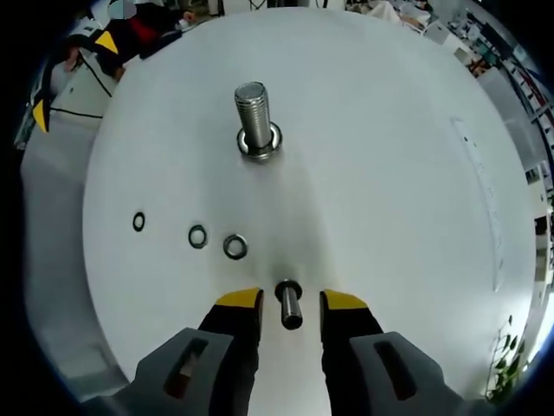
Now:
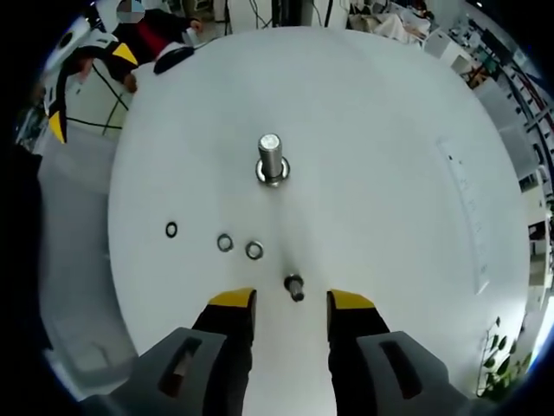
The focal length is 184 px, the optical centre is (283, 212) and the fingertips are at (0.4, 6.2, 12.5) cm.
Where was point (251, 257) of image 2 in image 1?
[230, 256]
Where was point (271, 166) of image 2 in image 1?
[256, 131]
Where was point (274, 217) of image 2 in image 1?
[262, 201]
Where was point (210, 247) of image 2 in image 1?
[182, 243]
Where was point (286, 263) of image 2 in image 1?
[277, 263]
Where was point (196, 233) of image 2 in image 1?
[167, 225]
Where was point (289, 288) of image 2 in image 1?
[282, 297]
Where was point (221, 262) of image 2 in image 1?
[194, 261]
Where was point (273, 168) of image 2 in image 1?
[259, 134]
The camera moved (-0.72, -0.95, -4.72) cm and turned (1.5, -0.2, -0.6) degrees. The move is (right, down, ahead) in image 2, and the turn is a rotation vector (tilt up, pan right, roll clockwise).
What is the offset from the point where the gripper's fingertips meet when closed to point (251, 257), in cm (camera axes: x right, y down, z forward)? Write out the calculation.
Same point in image 1: (230, 256)
Lens distortion: small
With the camera's turn undone = (230, 256) rotated by (-1.5, 0.2, 0.6) degrees = (230, 261)
Disparity in x = 230 - 251 = -21 px
Pixels from centre = 230 - 283 = -53 px
Depth = (focal length * move right - pixels from centre * move ahead) / disparity = (184 * (-0.72) - (-53) * (-4.72)) / (-21) = (-132.48 - 250.16) / (-21) = -382.64 / (-21) = 18.2 cm
Right of the camera ~ -3.2 cm
Down from the camera ~ 4.6 cm
Offset = (right, down, depth) - fingertips = (-3.2, 4.6, 18.2) - (0.4, 6.2, 12.5) = (-3.6, -1.6, 5.7) cm
Between the fingers? no
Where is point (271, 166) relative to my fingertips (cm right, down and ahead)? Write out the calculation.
Same point in image 1: (256, 131)
Lens distortion: too large to triangulate
Depth by eye ~ 16.2 cm
Right of the camera = (x - centre x) * depth / focal length = (271 - 283) * 16.2 / 184 = -1.1 cm
Down from the camera = (y - centre y) * depth / focal length = (166 - 212) * 16.2 / 184 = -4.0 cm
Offset = (right, down, depth) - fingertips = (-1.1, -4.0, 16.2) - (0.4, 6.2, 12.5) = (-1.5, -10.2, 3.7) cm
Between the fingers? no
